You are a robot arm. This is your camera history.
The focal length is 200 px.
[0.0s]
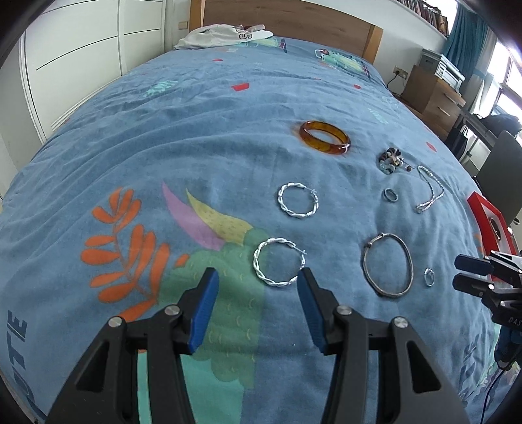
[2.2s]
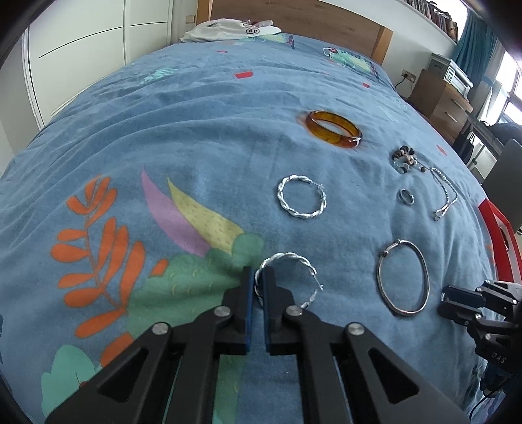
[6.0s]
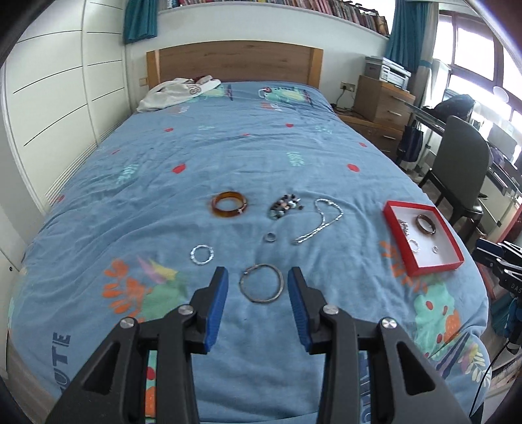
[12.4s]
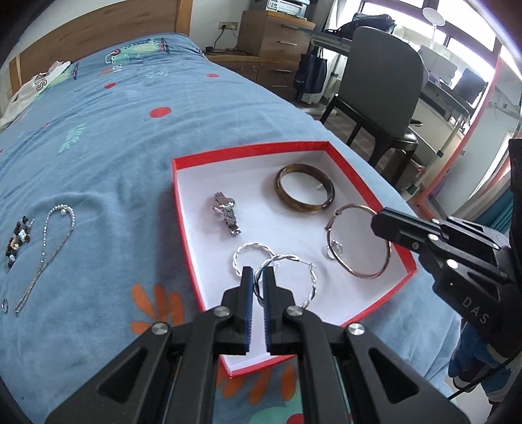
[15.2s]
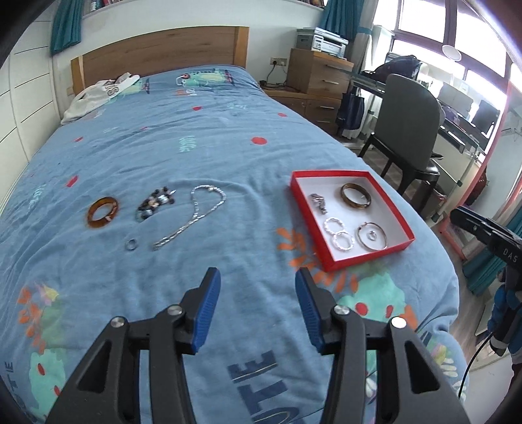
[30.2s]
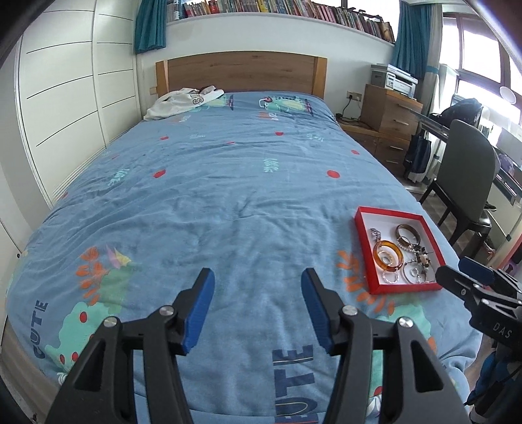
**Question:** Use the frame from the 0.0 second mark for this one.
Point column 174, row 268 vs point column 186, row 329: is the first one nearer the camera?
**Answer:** No.

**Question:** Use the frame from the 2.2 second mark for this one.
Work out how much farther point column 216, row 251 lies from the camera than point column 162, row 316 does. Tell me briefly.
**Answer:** About 0.025 m further away.

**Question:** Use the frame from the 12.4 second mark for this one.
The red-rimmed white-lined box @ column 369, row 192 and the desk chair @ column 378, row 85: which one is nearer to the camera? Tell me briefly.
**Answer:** Going with the red-rimmed white-lined box.

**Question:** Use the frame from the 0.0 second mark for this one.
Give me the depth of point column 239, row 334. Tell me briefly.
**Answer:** Roughly 0.119 m.

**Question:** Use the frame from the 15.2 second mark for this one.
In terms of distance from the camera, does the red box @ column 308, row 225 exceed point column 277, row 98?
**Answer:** No.

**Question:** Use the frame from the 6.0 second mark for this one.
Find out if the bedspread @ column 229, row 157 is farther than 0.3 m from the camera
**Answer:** Yes.

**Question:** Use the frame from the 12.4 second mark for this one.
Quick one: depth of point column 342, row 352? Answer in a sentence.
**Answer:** I'd say 0.062 m.

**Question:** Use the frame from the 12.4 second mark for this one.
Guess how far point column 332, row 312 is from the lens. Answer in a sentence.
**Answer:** The depth is 0.166 m.

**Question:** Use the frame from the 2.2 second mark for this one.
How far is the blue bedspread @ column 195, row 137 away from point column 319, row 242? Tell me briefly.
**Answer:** Roughly 0.140 m.

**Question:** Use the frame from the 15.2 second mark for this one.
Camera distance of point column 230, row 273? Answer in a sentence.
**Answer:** Point column 230, row 273 sits about 0.268 m away.

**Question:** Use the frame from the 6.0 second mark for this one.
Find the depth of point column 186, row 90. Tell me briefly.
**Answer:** Roughly 1.108 m.

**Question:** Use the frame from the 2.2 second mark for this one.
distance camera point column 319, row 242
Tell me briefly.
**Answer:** Roughly 0.133 m.

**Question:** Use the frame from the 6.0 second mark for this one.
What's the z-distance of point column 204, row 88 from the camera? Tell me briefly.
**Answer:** Somewhere near 1.150 m.

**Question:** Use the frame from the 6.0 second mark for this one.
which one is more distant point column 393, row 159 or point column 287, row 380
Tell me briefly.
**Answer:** Farther: point column 393, row 159

